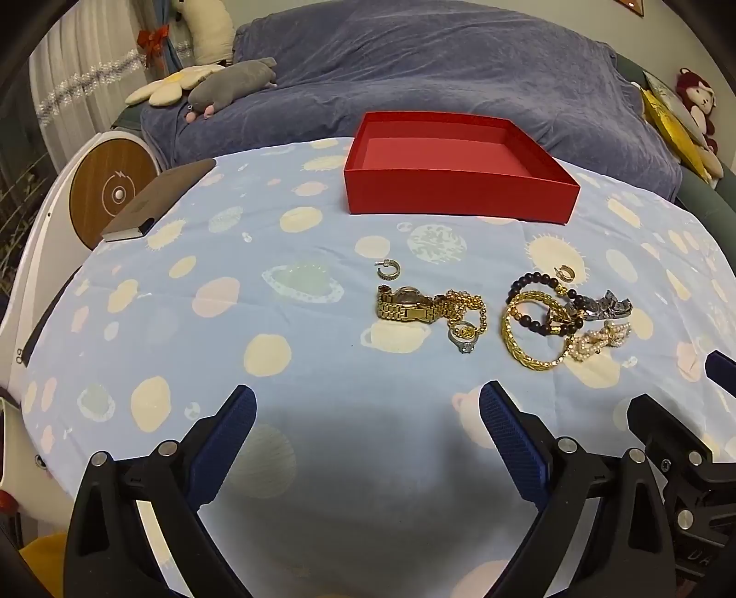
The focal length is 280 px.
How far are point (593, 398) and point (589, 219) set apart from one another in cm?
24.3

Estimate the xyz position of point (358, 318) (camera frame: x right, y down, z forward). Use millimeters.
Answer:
(-8, 6, 203)

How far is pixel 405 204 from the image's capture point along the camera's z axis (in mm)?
266

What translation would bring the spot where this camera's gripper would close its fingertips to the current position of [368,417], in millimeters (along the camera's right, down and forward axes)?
(0, 28, 28)

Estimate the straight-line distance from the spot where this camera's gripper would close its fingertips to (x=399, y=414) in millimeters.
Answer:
42

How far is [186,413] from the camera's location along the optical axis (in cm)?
16.1

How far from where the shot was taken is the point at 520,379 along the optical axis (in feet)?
0.54

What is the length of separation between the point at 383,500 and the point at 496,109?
95.3cm

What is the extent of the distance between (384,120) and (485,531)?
1.678 ft

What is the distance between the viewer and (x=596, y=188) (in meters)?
0.32

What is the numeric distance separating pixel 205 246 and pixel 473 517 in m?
0.34

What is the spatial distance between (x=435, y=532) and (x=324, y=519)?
0.06m

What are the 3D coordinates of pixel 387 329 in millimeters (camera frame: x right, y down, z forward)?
(12, 14, 195)

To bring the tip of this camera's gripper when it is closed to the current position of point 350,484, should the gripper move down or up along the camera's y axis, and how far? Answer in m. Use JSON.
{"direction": "down", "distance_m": 0.061}

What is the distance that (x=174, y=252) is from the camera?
0.28m

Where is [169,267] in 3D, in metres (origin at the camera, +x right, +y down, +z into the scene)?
(-0.226, -0.048, 0.261)

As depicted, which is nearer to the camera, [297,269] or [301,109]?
[297,269]

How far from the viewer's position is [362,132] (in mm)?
373

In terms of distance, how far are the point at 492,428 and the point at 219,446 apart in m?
0.10

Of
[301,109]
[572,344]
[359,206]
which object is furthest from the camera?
[301,109]

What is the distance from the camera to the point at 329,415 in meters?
0.16

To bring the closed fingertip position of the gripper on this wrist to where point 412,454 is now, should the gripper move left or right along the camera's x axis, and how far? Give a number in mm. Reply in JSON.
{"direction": "right", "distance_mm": 24}

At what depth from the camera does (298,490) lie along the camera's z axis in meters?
0.13

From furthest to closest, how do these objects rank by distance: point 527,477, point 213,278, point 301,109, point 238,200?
point 301,109
point 238,200
point 213,278
point 527,477

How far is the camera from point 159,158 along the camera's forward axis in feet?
2.67

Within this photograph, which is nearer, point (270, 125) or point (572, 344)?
point (572, 344)
